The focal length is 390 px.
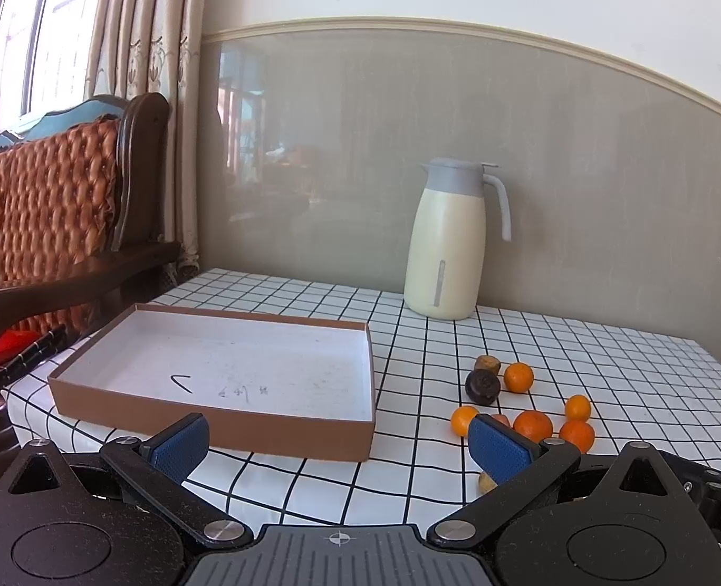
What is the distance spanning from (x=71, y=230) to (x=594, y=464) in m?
0.91

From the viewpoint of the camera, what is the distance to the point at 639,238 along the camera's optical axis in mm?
681

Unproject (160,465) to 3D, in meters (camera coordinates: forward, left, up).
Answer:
(0.091, 0.055, -0.047)

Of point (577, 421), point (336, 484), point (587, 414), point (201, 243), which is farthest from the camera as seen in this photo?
point (201, 243)

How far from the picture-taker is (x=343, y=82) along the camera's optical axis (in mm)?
721

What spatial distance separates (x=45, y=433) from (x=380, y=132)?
74.2cm

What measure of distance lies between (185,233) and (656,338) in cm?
107.1

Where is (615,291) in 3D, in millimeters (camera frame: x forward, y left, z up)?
(721, -548, 13)

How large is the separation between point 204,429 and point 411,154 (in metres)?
0.71

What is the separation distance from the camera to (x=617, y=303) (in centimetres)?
72.6

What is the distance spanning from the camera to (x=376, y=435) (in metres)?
0.37

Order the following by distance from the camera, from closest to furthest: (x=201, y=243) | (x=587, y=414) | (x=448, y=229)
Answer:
1. (x=587, y=414)
2. (x=448, y=229)
3. (x=201, y=243)

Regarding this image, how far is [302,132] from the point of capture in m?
0.77

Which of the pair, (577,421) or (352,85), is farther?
(352,85)

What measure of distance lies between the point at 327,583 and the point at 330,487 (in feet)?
0.91

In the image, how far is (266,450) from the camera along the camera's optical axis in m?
0.32

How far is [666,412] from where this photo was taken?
413 mm

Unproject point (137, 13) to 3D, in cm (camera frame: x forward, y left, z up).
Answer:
(64.7, 51.1, 68.0)

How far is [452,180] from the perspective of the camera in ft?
2.02

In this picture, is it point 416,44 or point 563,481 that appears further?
point 416,44

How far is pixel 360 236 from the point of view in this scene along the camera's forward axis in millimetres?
803

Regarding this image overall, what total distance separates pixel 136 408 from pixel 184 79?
737 millimetres

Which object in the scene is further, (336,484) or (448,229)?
(448,229)
